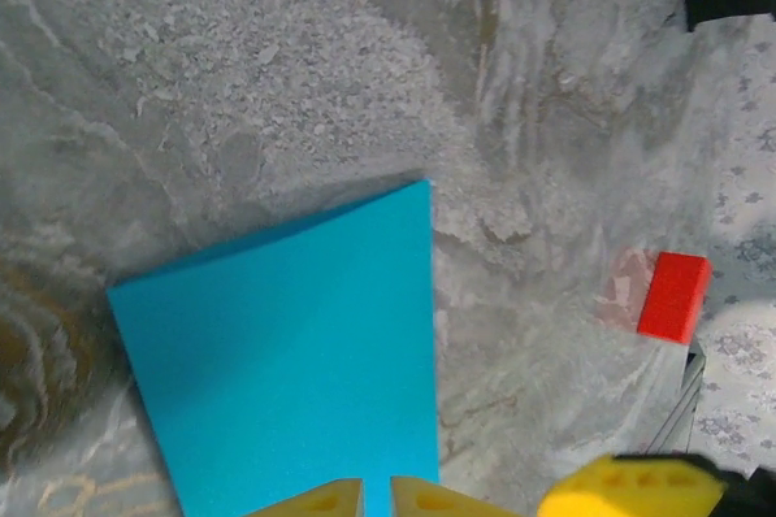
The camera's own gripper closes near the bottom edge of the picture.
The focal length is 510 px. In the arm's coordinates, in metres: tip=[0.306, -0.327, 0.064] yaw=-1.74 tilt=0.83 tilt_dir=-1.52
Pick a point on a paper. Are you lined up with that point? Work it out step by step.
Paper: at (280, 343)
Going straight down, the gripper lands at: (233, 419)
Offset right in the picture ≈ 0.016 m
Offset up in the picture ≈ 0.016 m
Picture right, in the arm's axes = (cos(yaw), sin(yaw)) = (cos(-1.74), sin(-1.74)) = (-0.168, -0.986)
Picture up, in the arm's axes = (-sin(yaw), cos(yaw)) = (0.986, -0.168)
Move = offset right × picture right + offset up × picture up = 0.016 × (-0.168, -0.986) + 0.016 × (0.986, -0.168) = (0.013, -0.018) m
New position = tip + move = (0.306, -0.327) + (0.013, -0.018) = (0.319, -0.345) m
Distance to move = √(0.013² + (-0.018)²) = 0.022 m
Lined up (within 0.02 m)? 0.022 ≥ 0.02, so no
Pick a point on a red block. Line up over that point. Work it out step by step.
Red block: at (673, 304)
Going straight down, the gripper lands at: (233, 419)
Offset right in the picture ≈ 0.334 m
Offset up in the picture ≈ -0.035 m, after correcting for the viewing angle (in raw pixels, the point is above the landing spot)
Picture right, in the arm's axes = (cos(yaw), sin(yaw)) = (cos(-1.74), sin(-1.74)) = (-0.168, -0.986)
Picture up, in the arm's axes = (-sin(yaw), cos(yaw)) = (0.986, -0.168)
Move = offset right × picture right + offset up × picture up = 0.334 × (-0.168, -0.986) + (-0.035) × (0.986, -0.168) = (-0.091, -0.323) m
New position = tip + move = (0.306, -0.327) + (-0.091, -0.323) = (0.215, -0.650) m
Distance to move = √((-0.091)² + (-0.323)²) = 0.336 m
Lined up before the move (within 0.02 m)? 0.336 ≥ 0.02, so no
